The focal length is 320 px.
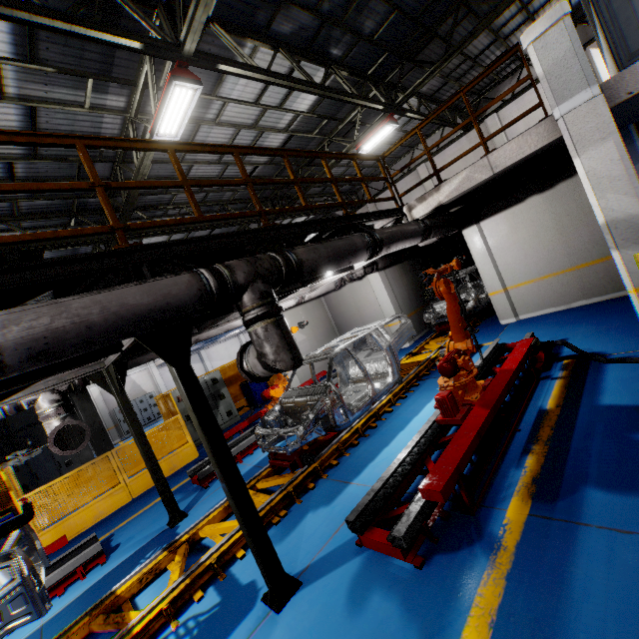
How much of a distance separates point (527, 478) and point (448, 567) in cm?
144

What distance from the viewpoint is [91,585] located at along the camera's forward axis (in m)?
5.47

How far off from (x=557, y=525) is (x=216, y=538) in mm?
4697

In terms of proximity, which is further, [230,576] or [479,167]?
[479,167]

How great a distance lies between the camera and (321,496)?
202 inches

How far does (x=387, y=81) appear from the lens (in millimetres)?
10977

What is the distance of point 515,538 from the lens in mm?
3062

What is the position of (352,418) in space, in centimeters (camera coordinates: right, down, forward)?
(66, 197, 632)

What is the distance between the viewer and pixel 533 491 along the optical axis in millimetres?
3496

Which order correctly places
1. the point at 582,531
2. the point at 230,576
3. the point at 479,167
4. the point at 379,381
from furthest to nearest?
the point at 379,381 → the point at 479,167 → the point at 230,576 → the point at 582,531

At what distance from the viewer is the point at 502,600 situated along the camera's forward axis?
2.60m

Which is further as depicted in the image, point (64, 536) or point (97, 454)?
point (97, 454)

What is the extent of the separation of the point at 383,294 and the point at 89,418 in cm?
1072

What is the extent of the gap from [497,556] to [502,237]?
887cm

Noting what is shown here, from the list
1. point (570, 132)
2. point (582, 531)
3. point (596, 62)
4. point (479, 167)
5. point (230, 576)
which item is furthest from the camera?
point (596, 62)

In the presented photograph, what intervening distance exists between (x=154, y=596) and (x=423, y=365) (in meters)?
7.18

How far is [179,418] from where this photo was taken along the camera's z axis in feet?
33.5

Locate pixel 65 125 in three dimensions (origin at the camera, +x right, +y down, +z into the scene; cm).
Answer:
(-603, -461, 758)

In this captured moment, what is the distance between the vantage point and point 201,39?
22.6ft

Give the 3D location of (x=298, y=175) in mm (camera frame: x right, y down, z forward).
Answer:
(-1045, -7020, 15547)

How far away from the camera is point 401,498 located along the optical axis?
4.29 metres

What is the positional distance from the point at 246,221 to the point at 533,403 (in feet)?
44.9

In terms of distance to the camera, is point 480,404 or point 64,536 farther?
point 64,536
